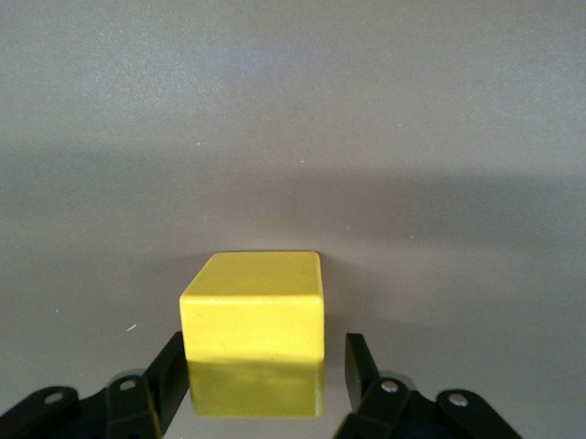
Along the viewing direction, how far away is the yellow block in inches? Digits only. 4.7
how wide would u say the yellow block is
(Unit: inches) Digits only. 1.9
